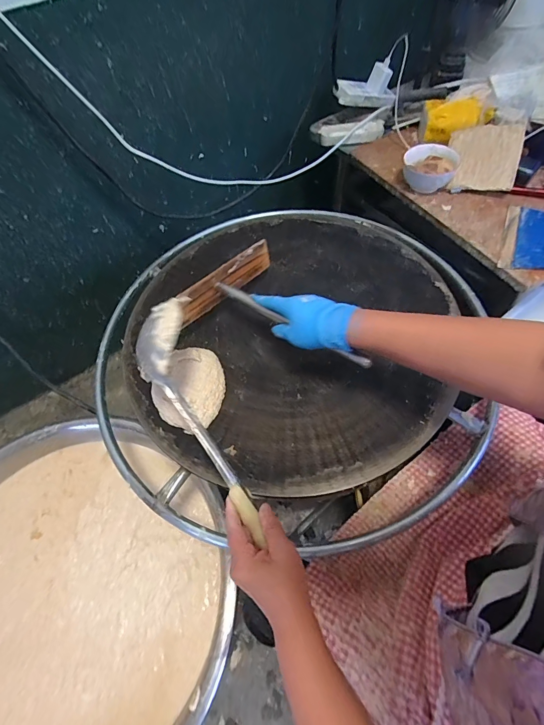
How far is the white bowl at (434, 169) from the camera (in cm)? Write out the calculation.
Edge pixels: (402, 162), (459, 162)
True size ≈ 12.9 cm
Size in the image = 459 − 402 = 57 px
Focal length ≈ 360 px
Distance from the camera = focal length × true size / size in the image = 360 × 12.9 / 57 = 81.5 cm
